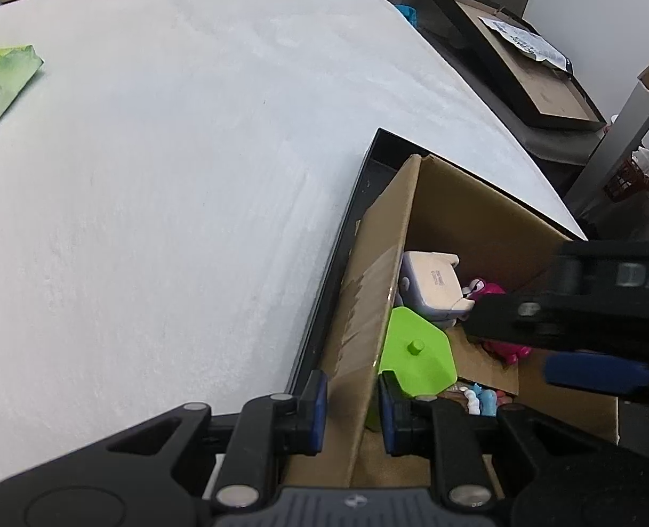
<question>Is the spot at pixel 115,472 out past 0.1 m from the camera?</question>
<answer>no</answer>
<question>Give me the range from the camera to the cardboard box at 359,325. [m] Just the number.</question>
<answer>0.163</answer>
